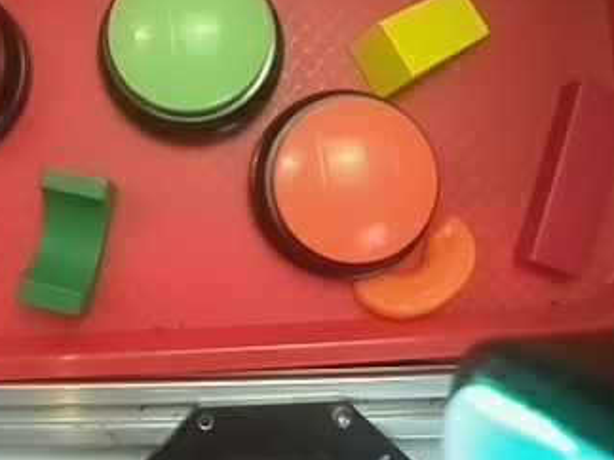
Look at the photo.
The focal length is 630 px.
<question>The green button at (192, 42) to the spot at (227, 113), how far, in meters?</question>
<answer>0.034 meters.</answer>
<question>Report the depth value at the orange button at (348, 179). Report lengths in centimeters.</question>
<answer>27.1 centimeters.</answer>
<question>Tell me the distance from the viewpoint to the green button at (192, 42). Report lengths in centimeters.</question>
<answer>26.7 centimeters.</answer>
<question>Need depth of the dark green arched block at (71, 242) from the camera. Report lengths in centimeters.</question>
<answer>26.7 centimeters.</answer>
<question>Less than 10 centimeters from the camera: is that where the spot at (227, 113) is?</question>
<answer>No.</answer>
